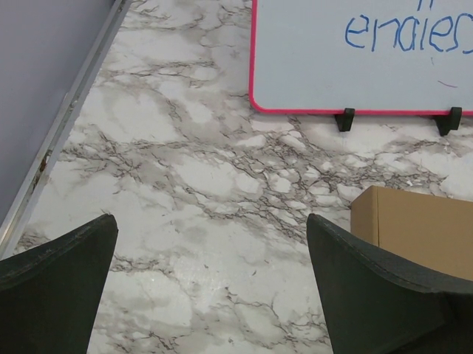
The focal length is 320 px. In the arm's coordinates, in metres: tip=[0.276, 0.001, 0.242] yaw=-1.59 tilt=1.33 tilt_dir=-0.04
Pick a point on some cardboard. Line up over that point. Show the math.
Cardboard: at (468, 239)
Going straight down, the gripper lands at: (206, 289)
Offset right in the image ≈ 0.267 m
Offset up in the image ≈ 0.039 m
Image right, in the arm's axes = (cos(yaw), sin(yaw)) = (cos(-1.59), sin(-1.59)) = (-0.019, -1.000)
Image up, in the arm's axes = (-sin(yaw), cos(yaw)) = (1.000, -0.019)
Move = offset right × image right + offset up × image up = 0.267 × (-0.019, -1.000) + 0.039 × (1.000, -0.019) = (0.034, -0.268) m
Target = tip + move = (0.276, 0.001) + (0.034, -0.268) = (0.310, -0.267) m
Length of the move = √(0.034² + (-0.268)²) = 0.270 m
Lined up before moving (within 0.02 m)? 0.270 ≥ 0.02, so no
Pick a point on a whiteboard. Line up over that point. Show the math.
Whiteboard: at (389, 57)
Going straight down, the gripper lands at: (206, 289)
Offset right in the image ≈ 0.227 m
Offset up in the image ≈ 0.269 m
Image right, in the arm's axes = (cos(yaw), sin(yaw)) = (cos(-1.59), sin(-1.59)) = (-0.019, -1.000)
Image up, in the arm's axes = (-sin(yaw), cos(yaw)) = (1.000, -0.019)
Move = offset right × image right + offset up × image up = 0.227 × (-0.019, -1.000) + 0.269 × (1.000, -0.019) = (0.265, -0.232) m
Target = tip + move = (0.276, 0.001) + (0.265, -0.232) = (0.541, -0.231) m
Length of the move = √(0.265² + (-0.232)²) = 0.352 m
Lined up before moving (within 0.02 m)? 0.352 ≥ 0.02, so no
